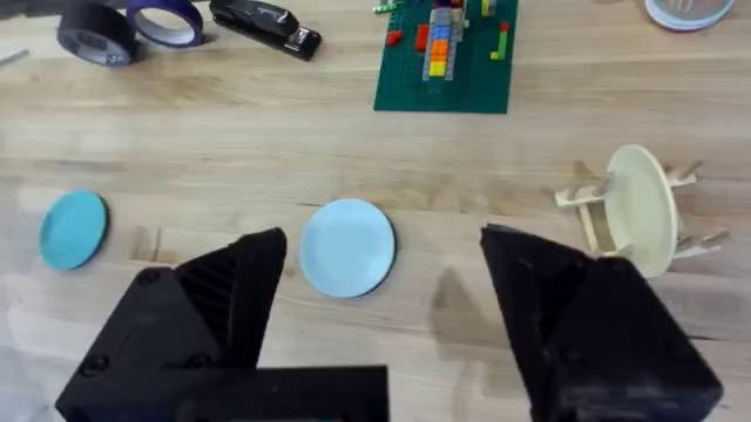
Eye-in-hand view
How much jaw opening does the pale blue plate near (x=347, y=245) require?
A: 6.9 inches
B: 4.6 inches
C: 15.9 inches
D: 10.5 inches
B: 4.6 inches
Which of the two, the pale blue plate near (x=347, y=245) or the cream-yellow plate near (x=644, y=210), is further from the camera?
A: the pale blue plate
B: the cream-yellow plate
A: the pale blue plate
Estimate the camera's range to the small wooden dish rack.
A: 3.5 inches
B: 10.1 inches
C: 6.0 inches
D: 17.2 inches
D: 17.2 inches
